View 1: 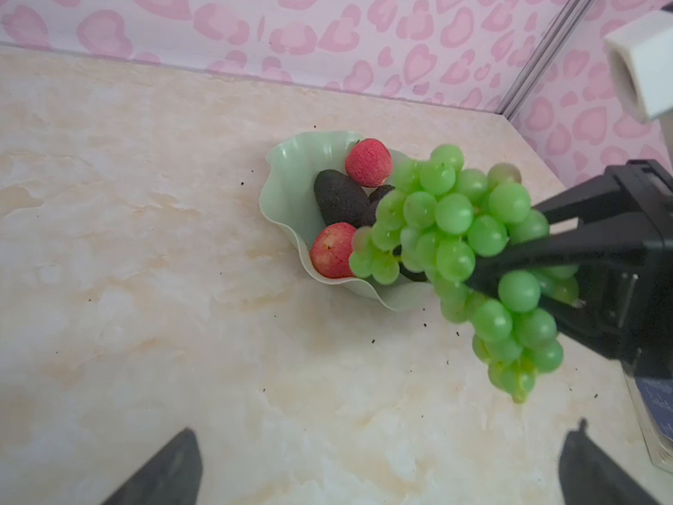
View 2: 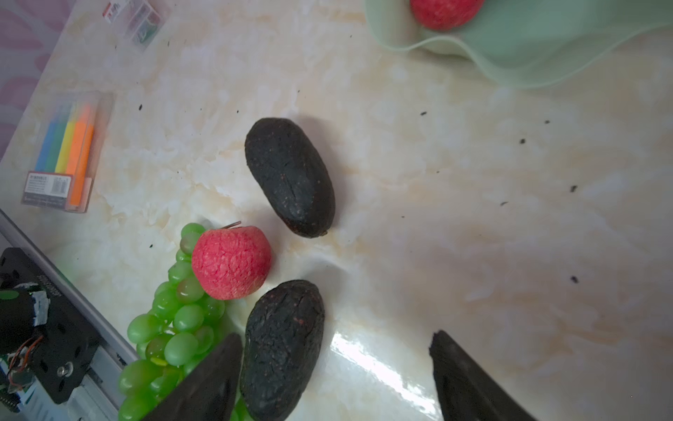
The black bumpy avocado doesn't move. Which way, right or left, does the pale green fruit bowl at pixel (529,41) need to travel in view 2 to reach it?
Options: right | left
left
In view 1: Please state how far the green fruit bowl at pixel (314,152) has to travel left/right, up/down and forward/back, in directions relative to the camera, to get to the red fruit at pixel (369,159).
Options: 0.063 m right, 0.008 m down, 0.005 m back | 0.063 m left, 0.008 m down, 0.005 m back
0.063 m right, 0.008 m down, 0.005 m back
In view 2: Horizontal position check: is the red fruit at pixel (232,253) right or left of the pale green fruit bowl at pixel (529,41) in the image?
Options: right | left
left
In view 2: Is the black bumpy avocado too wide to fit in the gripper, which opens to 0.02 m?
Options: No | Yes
Yes
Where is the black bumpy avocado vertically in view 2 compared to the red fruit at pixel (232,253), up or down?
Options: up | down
up
